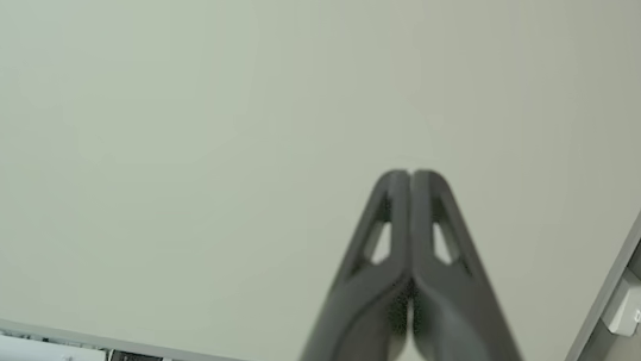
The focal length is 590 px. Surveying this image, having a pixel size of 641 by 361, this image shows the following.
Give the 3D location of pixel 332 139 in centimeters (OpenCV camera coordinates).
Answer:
(1.6, -5.4, 78.5)

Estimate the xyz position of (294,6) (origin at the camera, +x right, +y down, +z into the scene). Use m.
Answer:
(-0.031, -0.207, 0.698)

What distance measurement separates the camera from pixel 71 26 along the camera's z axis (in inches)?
29.50

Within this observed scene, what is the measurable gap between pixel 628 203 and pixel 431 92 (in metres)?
0.339

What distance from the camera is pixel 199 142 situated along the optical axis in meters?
0.812

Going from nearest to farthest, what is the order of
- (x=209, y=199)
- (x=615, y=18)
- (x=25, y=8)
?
(x=615, y=18)
(x=25, y=8)
(x=209, y=199)

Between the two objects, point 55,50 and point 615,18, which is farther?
point 55,50

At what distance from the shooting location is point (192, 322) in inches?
38.96

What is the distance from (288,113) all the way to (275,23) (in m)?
0.120

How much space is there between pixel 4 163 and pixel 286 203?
1.268 ft

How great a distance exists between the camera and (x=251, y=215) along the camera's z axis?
0.864 meters

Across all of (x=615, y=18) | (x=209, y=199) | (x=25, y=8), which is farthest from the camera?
(x=209, y=199)

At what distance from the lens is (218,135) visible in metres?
0.802

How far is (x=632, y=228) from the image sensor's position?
2.631ft

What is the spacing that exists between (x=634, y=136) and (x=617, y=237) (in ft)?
0.562

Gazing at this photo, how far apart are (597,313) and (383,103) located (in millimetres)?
504

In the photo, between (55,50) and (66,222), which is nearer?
(55,50)

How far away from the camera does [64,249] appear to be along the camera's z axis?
0.937 metres

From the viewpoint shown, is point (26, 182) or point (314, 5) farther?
point (26, 182)

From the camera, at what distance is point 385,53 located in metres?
0.713

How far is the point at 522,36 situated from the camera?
0.678 meters

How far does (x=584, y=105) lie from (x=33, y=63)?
702mm

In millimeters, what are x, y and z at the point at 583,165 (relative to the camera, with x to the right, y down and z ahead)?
(361, -21, 758)
